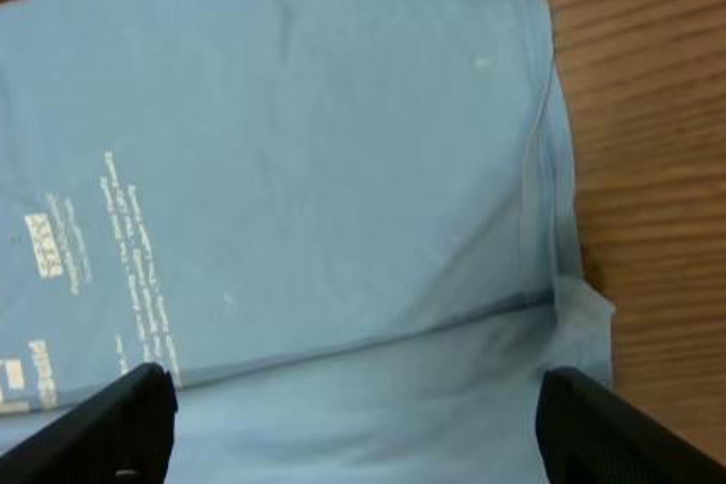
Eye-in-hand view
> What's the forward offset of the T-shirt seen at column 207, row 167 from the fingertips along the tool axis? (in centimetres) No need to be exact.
approximately 22 centimetres
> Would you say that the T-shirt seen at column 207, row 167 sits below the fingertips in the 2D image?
no
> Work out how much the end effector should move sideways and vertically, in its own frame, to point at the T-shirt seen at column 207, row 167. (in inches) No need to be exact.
3 inches left; 2 inches down
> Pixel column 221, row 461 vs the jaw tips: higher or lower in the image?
lower
